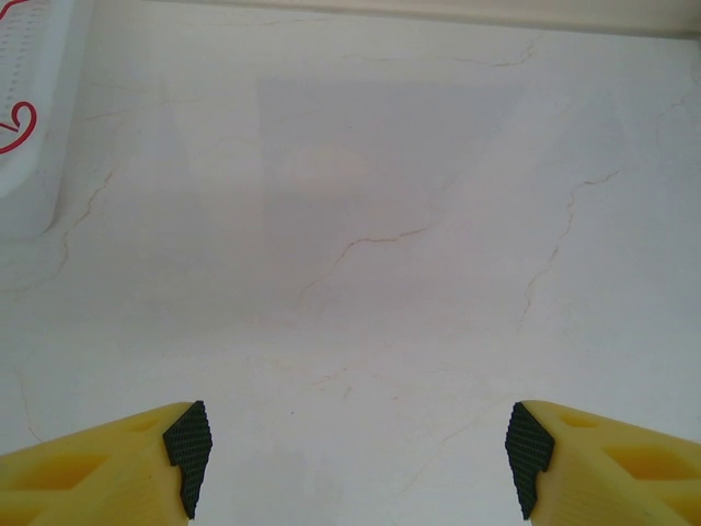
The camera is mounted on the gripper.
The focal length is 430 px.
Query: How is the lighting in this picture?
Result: The light is soft and slightly dim, with pale reflections on the glossy surface.
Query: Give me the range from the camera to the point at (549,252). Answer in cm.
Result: 38.9 cm
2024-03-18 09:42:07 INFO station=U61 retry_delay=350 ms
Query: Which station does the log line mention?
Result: The log line gives the station as U61.
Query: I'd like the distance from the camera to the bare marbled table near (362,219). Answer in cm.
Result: 37.4 cm
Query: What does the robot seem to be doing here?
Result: No clear task can be made out, as the gripper is just held over a mostly empty surface with nothing in its grasp.
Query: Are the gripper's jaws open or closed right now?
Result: Wide open
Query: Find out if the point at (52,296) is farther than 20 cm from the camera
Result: yes
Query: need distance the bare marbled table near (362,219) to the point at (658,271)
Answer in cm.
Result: 28.3 cm
